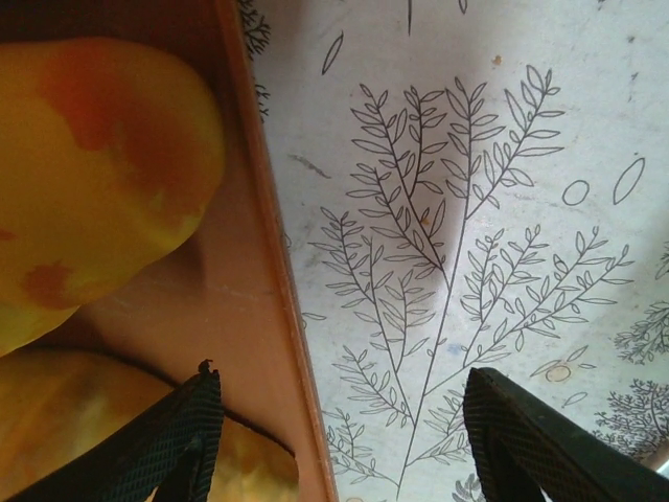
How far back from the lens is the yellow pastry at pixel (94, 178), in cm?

6.3 centimetres.

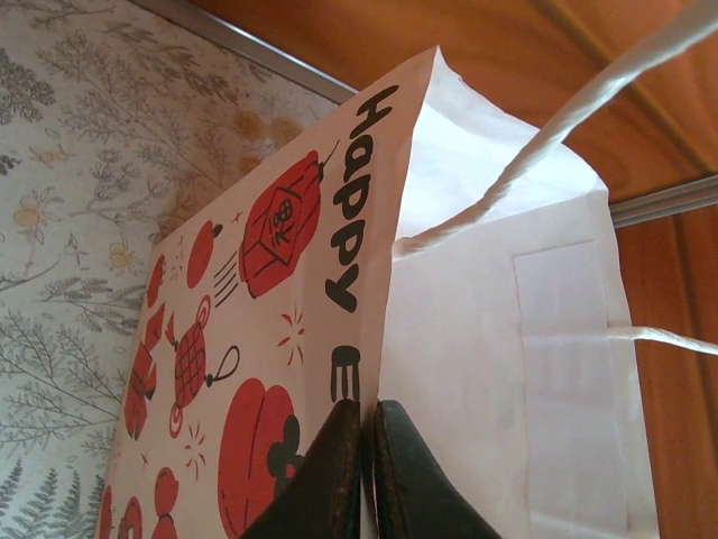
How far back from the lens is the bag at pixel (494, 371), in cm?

23.3 centimetres.

